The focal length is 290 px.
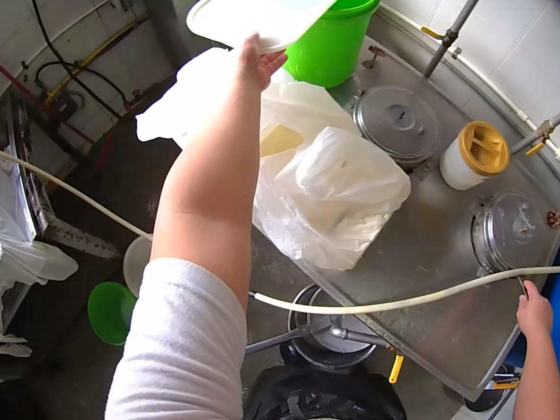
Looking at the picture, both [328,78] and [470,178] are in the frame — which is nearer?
[470,178]

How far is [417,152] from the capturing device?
66.7 cm

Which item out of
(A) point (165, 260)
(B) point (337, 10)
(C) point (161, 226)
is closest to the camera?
(A) point (165, 260)

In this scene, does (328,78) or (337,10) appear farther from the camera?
(328,78)

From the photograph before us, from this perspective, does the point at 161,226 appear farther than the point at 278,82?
No

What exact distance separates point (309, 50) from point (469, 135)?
17.39 inches

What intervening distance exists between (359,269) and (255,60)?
1.663ft

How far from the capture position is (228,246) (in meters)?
0.270

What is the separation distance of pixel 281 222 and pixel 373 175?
0.213 meters

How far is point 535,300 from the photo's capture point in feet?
1.418

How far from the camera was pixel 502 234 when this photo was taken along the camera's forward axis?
1.871 feet

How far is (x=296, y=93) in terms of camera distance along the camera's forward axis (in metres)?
0.569

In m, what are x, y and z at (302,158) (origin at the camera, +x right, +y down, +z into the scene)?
(0.041, -0.097, 0.543)

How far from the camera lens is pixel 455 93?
2.959 feet

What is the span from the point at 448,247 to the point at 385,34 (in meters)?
1.000

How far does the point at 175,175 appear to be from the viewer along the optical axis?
290 mm

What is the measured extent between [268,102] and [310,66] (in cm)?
23.5

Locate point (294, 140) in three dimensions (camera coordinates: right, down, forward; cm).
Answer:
(3.3, -16.4, 67.6)

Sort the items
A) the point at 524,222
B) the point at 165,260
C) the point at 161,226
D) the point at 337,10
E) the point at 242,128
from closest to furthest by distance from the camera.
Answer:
1. the point at 165,260
2. the point at 161,226
3. the point at 242,128
4. the point at 337,10
5. the point at 524,222

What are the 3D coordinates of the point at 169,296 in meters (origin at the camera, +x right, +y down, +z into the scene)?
(-0.088, 0.067, 0.209)

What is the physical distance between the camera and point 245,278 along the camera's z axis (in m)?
0.273

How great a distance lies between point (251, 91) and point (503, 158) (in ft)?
1.956

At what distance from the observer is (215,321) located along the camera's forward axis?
0.693ft
